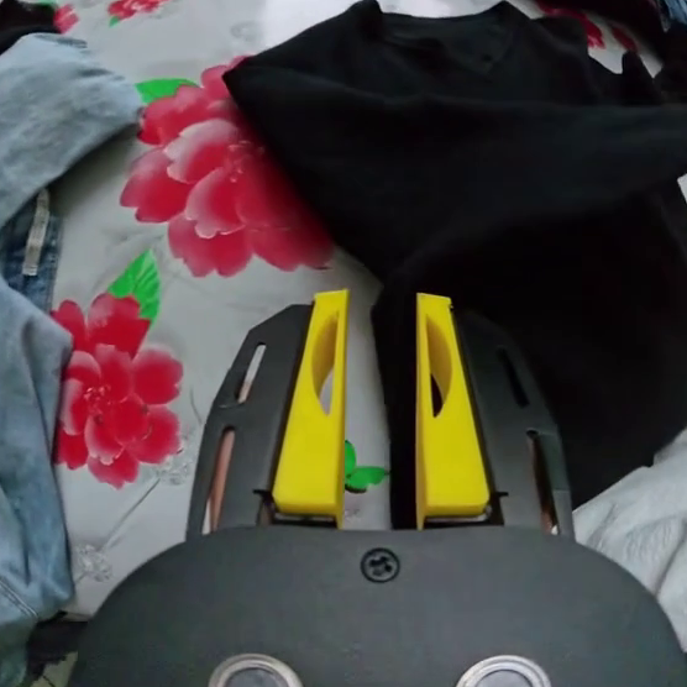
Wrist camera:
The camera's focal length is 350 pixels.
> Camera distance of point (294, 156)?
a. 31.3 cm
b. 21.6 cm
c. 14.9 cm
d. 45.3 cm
b. 21.6 cm
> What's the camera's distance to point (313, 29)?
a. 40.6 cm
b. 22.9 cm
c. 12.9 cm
b. 22.9 cm
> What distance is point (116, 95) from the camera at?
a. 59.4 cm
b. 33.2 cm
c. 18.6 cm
c. 18.6 cm
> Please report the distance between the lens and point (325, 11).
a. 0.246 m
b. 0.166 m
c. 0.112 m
a. 0.246 m
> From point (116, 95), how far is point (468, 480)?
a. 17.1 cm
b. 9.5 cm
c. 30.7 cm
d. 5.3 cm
c. 30.7 cm
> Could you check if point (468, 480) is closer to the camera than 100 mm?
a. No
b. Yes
b. Yes
